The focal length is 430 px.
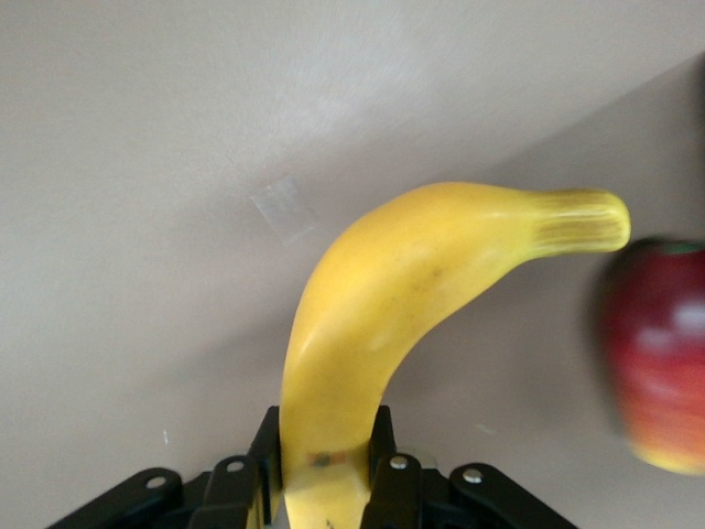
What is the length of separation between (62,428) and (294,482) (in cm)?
21.4

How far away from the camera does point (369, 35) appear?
0.198 metres

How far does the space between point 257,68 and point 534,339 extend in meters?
0.206

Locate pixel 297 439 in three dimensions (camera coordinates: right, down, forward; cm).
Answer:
(-1.8, 5.1, 12.9)

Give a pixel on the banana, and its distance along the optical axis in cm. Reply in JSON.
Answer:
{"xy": [387, 320], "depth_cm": 11.9}

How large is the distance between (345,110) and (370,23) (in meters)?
0.040

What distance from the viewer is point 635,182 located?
21.6cm

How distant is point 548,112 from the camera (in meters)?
0.207

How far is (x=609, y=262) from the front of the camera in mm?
226

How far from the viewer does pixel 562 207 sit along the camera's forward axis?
12.7cm

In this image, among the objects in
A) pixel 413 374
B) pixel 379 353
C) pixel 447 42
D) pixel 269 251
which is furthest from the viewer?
pixel 413 374

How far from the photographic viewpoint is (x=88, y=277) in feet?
0.772

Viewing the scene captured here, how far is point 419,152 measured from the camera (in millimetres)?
213

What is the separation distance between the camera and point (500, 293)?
9.24 inches

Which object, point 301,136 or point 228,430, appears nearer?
point 301,136

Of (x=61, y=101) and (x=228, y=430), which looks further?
(x=228, y=430)

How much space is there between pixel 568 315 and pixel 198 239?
0.681ft

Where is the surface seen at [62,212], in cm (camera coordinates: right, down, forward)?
(-15.6, -3.0, 22.4)
